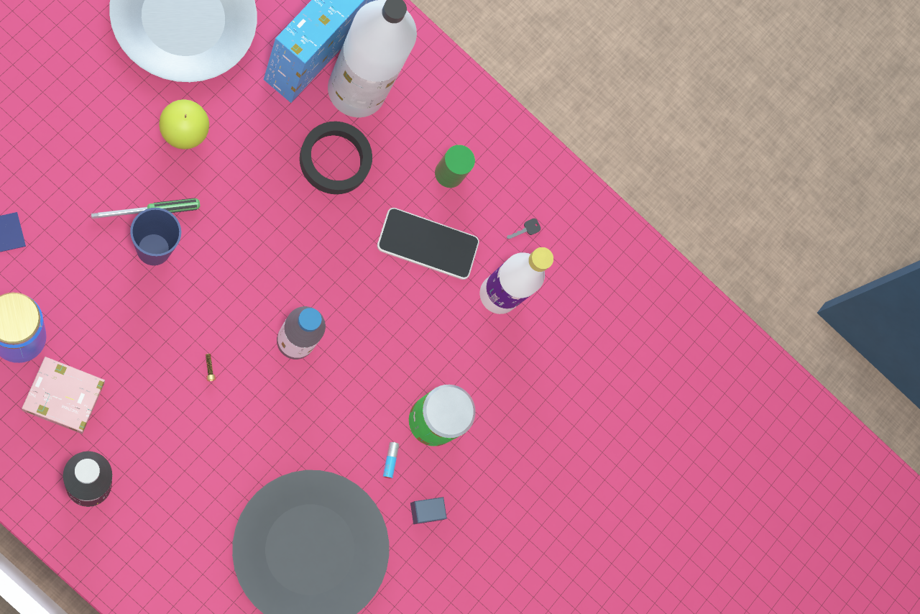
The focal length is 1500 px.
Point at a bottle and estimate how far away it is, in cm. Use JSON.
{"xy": [300, 332], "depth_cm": 200.3}
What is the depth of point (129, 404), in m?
2.07
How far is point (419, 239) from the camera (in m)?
2.20
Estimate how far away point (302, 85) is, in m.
2.18
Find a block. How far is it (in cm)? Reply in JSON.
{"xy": [428, 510], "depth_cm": 209.6}
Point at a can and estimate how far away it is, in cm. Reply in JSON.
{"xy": [442, 415], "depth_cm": 205.0}
